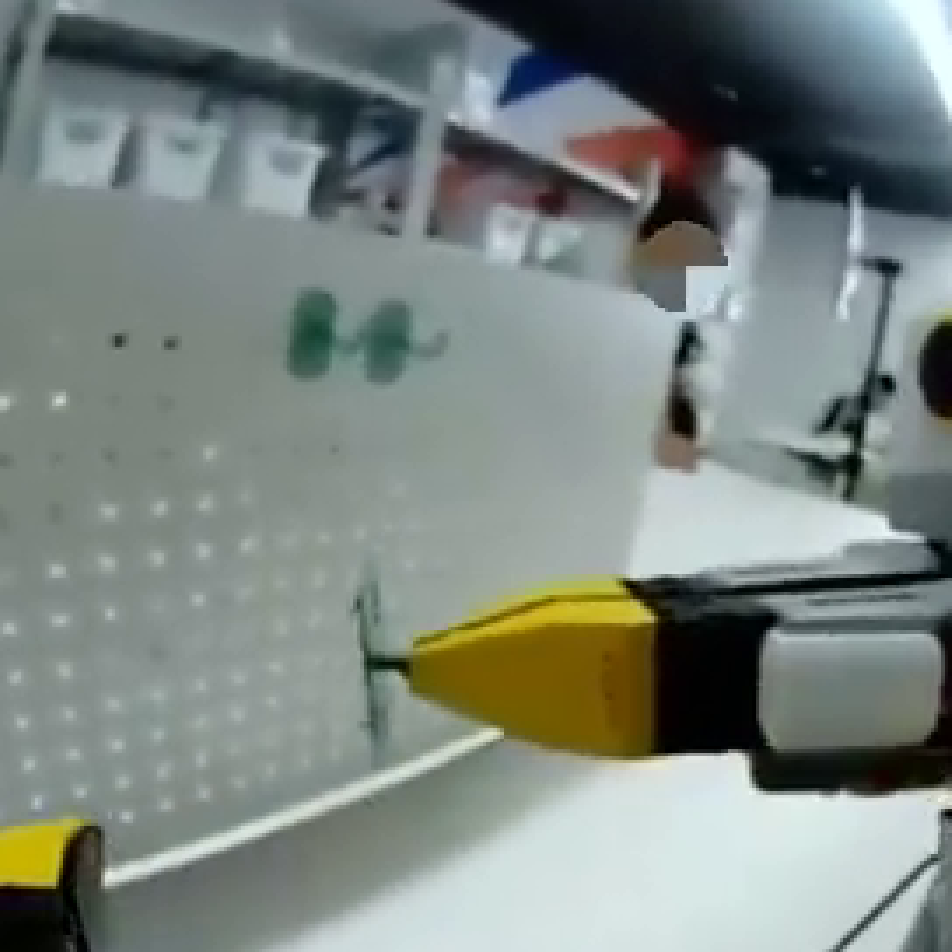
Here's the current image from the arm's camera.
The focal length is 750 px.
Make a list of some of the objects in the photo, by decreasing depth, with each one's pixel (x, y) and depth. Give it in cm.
- white storage bin: [558, 243]; 337.6 cm
- white storage bin: [509, 232]; 318.2 cm
- white storage bin: [271, 173]; 213.1 cm
- white storage bin: [162, 155]; 190.3 cm
- white storage bin: [82, 145]; 169.9 cm
- green plastic hook: [390, 341]; 40.2 cm
- green plastic hook: [313, 348]; 36.5 cm

